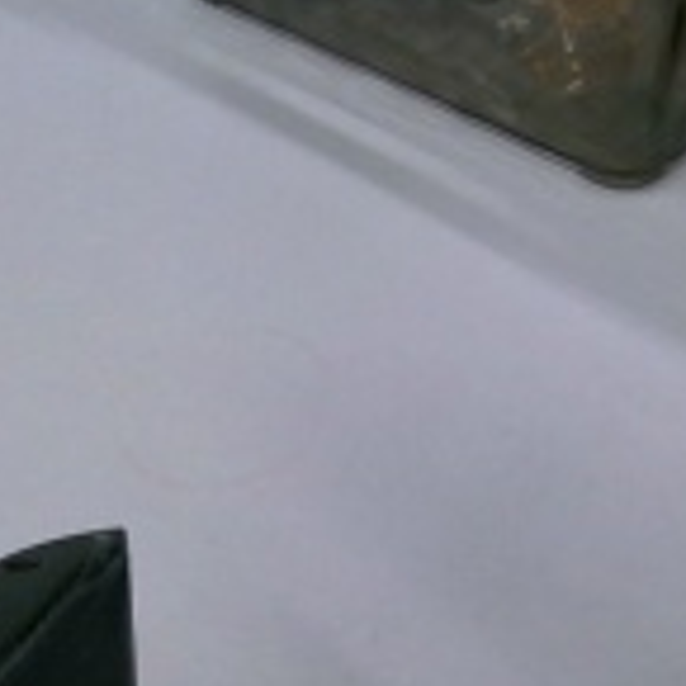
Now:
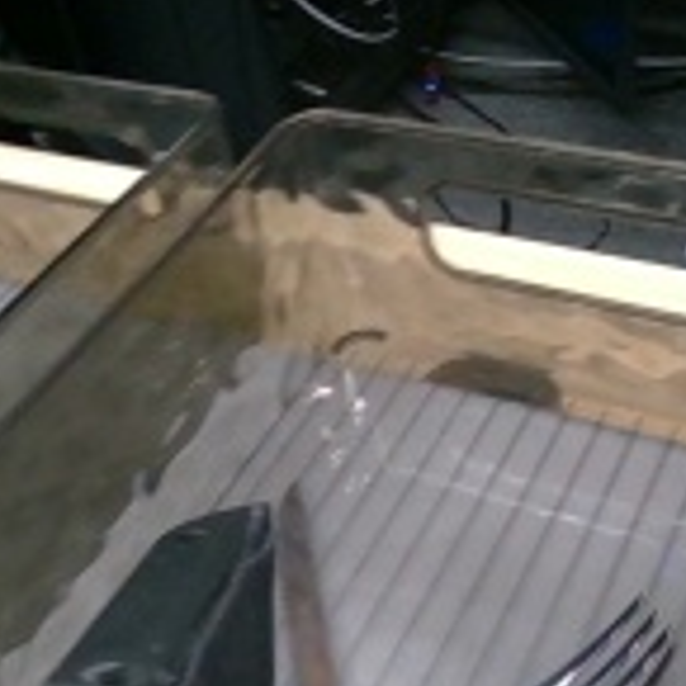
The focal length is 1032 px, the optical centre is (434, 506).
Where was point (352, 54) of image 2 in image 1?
out of view
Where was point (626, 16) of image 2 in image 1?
out of view
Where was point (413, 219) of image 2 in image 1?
out of view
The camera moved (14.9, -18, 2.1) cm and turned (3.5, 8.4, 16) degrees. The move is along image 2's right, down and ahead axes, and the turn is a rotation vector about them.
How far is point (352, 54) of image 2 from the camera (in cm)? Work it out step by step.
In image 1: out of view, so can't triangulate
Depth ≈ 151.1 cm
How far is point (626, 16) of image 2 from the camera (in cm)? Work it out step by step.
In image 1: out of view, so can't triangulate
Depth ≈ 139.3 cm
